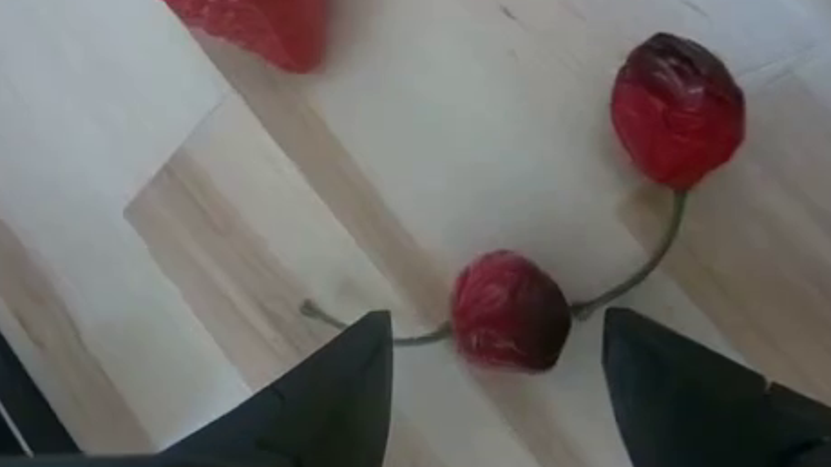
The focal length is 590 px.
Question: x, y, z in inches of the small red toy cherry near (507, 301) relative to the camera (x right, y down, z forward)?
Answer: (0.4, 0.5, 4.0)

